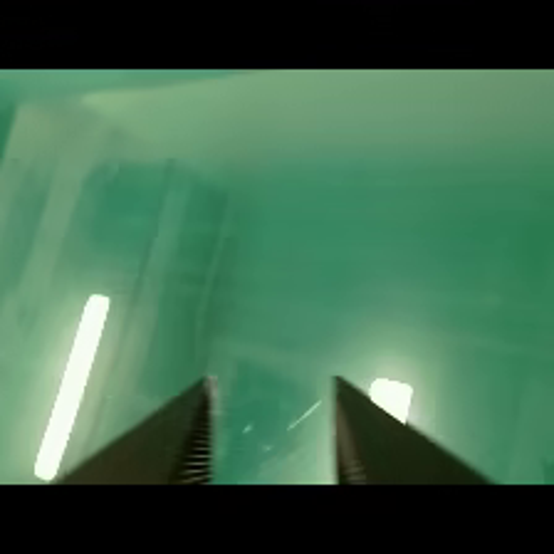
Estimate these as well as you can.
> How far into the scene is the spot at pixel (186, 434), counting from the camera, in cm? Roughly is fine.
13cm.
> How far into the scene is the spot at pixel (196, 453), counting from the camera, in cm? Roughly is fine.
14cm.
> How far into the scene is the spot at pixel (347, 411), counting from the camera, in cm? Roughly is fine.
14cm.
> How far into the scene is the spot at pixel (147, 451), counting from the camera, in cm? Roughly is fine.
12cm.
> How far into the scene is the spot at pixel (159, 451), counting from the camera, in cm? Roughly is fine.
12cm.
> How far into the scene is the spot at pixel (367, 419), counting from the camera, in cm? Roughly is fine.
13cm.
